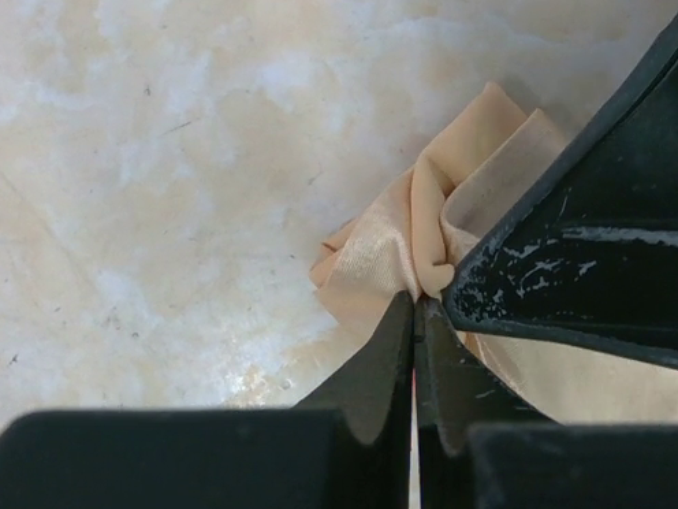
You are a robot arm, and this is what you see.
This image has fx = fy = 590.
Operator: What distance separates point (388,59) from the camera? Answer in inches. Return JSON.
Robot: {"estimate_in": 7.2}
Operator: What distance separates point (127,233) from the camera? Answer in inches. Return JSON.
Robot: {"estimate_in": 8.1}
Operator: What distance separates point (272,314) from the camera? Answer in inches. Return JSON.
Robot: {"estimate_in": 7.7}
Operator: What distance separates point (156,173) from the camera? Answer in inches. Return JSON.
Robot: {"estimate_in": 8.0}
Operator: What distance separates point (8,220) from the camera? Answer in inches. Return JSON.
Robot: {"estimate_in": 8.5}
Operator: What distance separates point (666,127) from the camera? Answer in inches. Return JSON.
Robot: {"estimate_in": 3.8}
Operator: What depth does the camera see point (509,64) at? Answer in inches. Return JSON.
Robot: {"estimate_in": 6.9}
